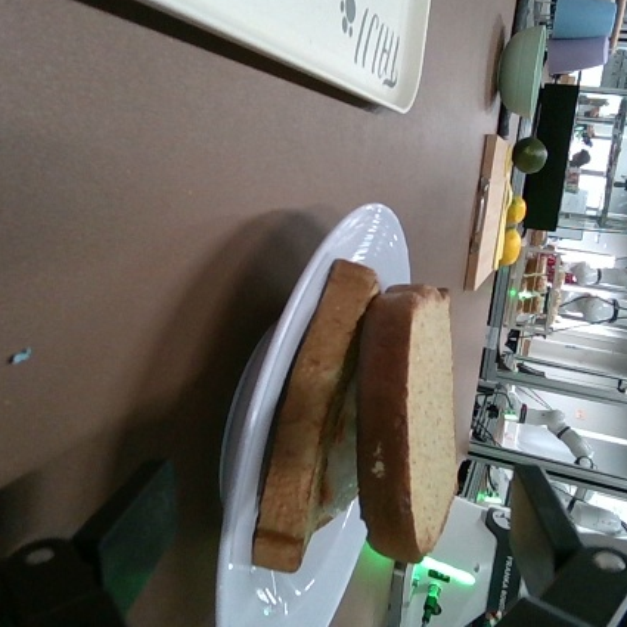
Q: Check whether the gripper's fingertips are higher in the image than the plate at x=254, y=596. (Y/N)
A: Y.
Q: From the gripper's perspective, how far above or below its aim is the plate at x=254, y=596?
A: Move 5.7 cm down.
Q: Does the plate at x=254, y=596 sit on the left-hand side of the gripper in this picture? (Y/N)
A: Y
